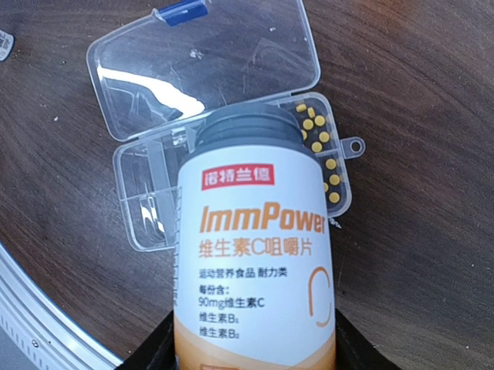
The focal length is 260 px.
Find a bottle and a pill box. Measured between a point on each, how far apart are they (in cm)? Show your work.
Bottle: at (255, 293), depth ≈ 5.7 cm
Pill box: at (197, 57), depth ≈ 15.2 cm
Gap in the image plane ≈ 11.2 cm
Depth gap = 15.2 - 5.7 = 9.5 cm
Distance = √(gap in the image plane² + depth gap²) = √(11.2² + 9.5²) = 14.7 cm
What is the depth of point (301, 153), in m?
0.076
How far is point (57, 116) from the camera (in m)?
0.170
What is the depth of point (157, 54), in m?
0.156
